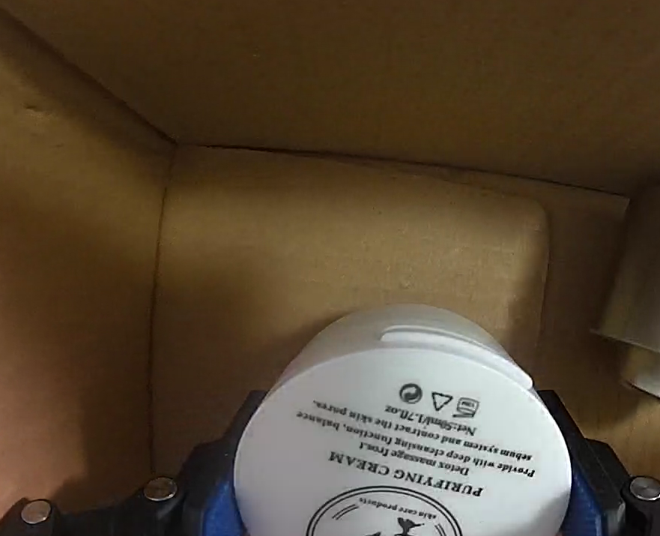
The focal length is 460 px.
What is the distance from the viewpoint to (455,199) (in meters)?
0.13

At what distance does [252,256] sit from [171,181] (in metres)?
0.04

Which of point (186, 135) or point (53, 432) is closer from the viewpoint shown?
point (53, 432)

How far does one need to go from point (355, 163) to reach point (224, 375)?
77 mm

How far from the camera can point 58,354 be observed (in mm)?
90

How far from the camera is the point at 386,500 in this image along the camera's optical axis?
7.9cm

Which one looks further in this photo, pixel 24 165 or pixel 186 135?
pixel 186 135

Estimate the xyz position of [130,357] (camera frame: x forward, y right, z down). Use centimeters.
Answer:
(12.4, -5.9, 2.5)

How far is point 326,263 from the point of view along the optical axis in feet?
0.45

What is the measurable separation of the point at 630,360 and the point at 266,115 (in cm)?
10.9

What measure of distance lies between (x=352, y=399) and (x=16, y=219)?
7.3 centimetres

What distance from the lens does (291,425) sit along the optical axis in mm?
82

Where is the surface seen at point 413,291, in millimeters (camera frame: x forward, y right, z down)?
(134, 24, 7)

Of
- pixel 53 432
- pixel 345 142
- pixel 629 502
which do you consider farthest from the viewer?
pixel 345 142

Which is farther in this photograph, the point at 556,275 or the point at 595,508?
the point at 556,275

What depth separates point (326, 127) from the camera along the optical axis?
115 millimetres

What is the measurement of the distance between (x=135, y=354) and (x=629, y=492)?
5.11 inches

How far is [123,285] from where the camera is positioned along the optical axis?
4.61 inches

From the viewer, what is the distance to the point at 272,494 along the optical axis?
83 mm

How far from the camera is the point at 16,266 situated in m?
0.07

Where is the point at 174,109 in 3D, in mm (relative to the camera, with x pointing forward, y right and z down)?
(109, -41, -40)

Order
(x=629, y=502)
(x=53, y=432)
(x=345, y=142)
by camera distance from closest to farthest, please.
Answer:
(x=629, y=502) < (x=53, y=432) < (x=345, y=142)

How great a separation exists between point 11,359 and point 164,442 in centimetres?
7.8
